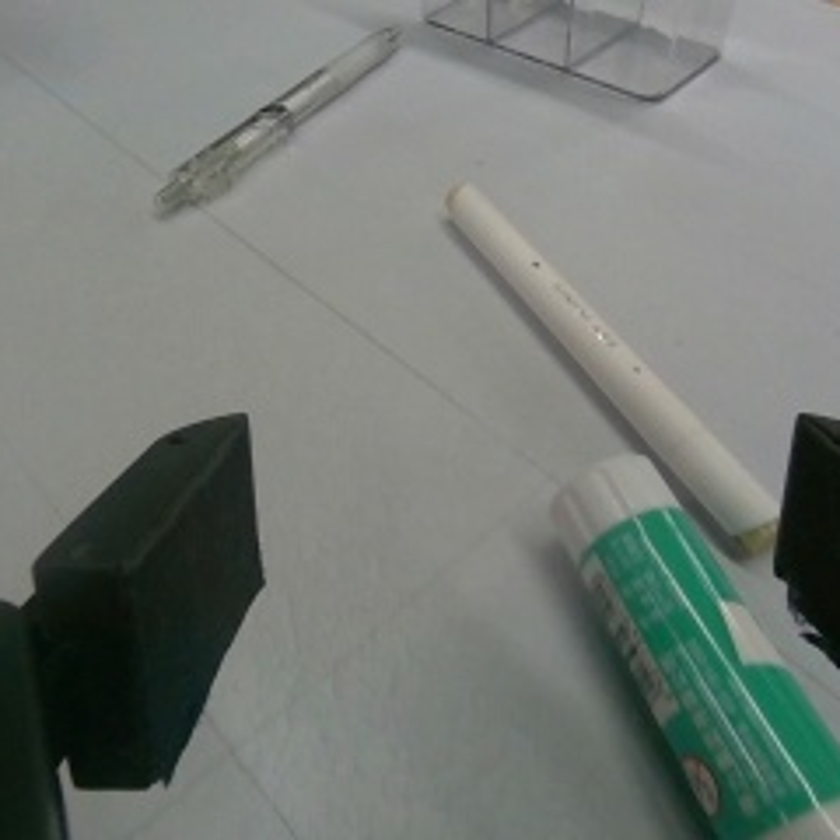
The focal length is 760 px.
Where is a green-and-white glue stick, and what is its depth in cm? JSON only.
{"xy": [778, 789], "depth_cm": 12.0}
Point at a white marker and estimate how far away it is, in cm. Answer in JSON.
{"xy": [684, 446], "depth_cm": 18.1}
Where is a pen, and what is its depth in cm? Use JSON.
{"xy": [201, 180], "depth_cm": 26.2}
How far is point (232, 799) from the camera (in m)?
0.142
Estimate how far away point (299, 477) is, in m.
0.188
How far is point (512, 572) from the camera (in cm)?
17.1
